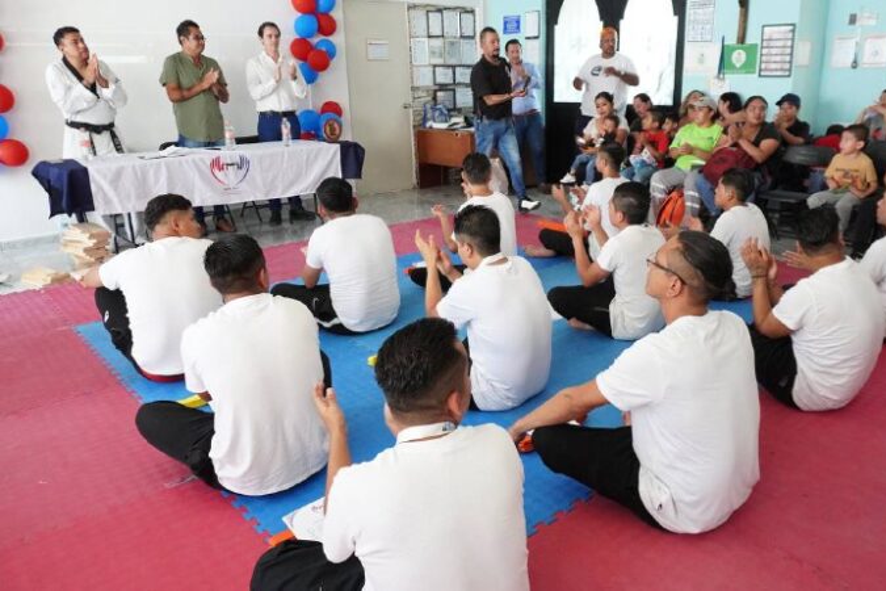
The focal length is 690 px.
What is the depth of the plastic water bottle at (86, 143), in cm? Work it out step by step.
Edges: (86, 131), (87, 158)
Physical size ≈ 22.9 cm
Size in the image = √((87 - 86)² + (158 - 131)²) = 27 px
Depth = focal length × physical size / size in the image = 690 × 22.9 / 27 = 585.2 cm
